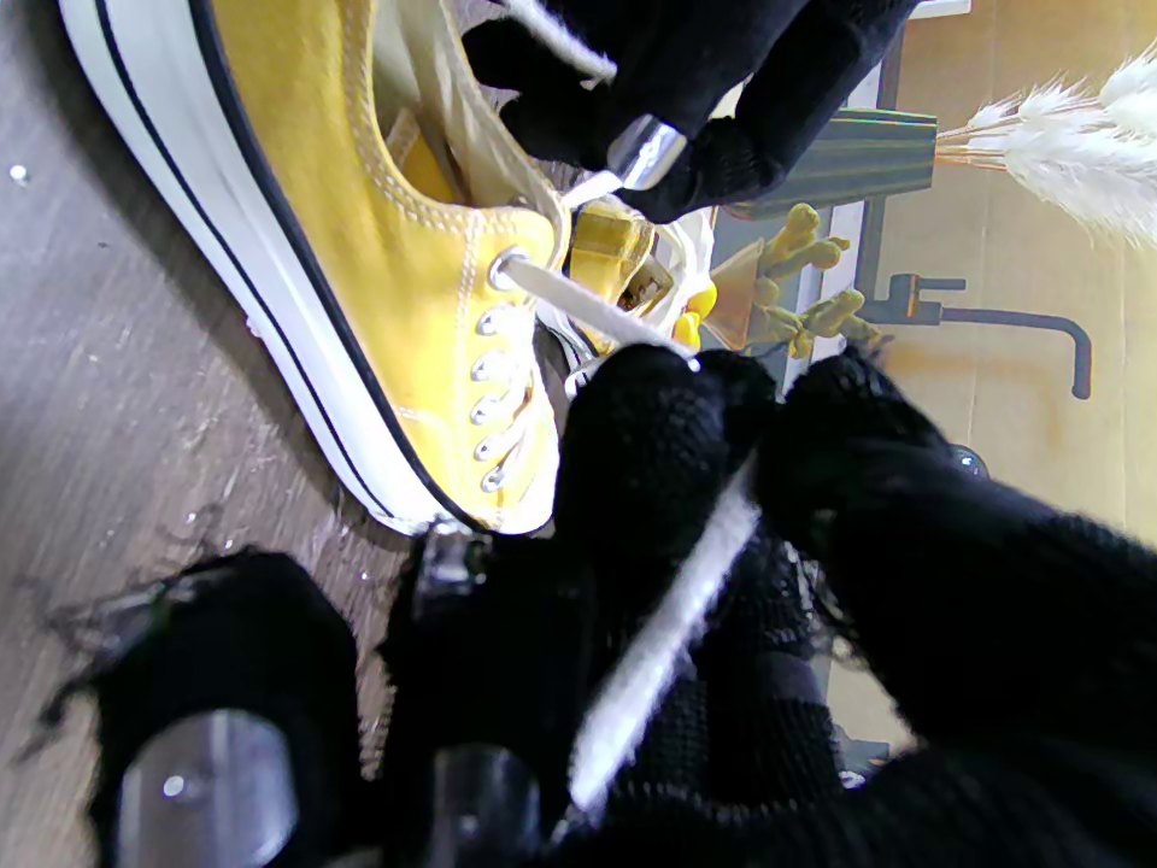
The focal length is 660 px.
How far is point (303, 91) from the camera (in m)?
0.130
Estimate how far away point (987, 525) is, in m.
0.063
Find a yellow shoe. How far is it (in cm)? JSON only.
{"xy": [257, 92], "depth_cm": 12.8}
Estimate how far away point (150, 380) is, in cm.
14.4
